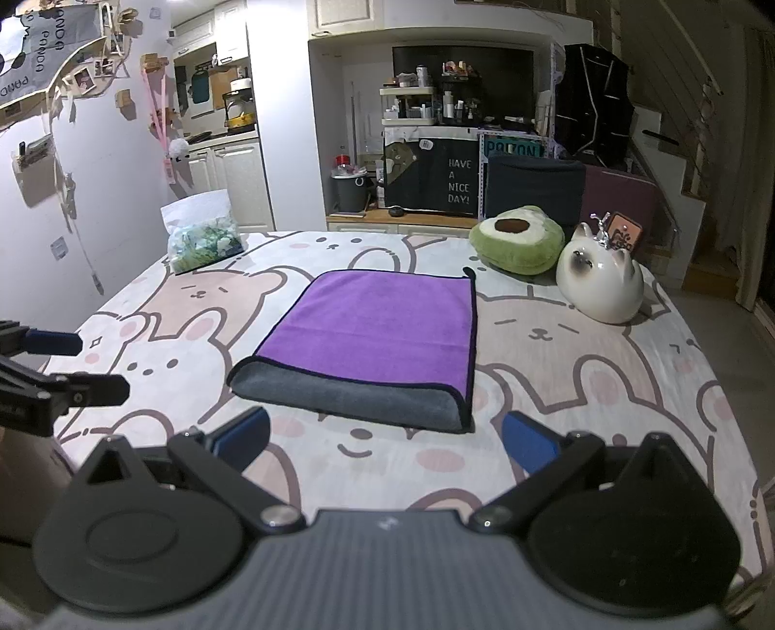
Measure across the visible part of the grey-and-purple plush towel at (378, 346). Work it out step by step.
Actual span ≈ 29.7 cm
Edges: (261, 343), (475, 350)
Apparent span = sqrt((475 - 261)^2 + (350 - 343)^2) = 214 px
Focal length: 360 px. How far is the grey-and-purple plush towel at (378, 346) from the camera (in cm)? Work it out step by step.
Distance = focal length * actual span / apparent span = 360 * 29.7 / 214 = 50.0 cm
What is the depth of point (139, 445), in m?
0.355
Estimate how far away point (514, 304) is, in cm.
55.2
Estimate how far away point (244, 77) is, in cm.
206.6
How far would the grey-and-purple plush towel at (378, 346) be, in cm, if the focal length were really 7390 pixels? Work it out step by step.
Distance = focal length * actual span / apparent span = 7390 * 29.7 / 214 = 1025.6 cm
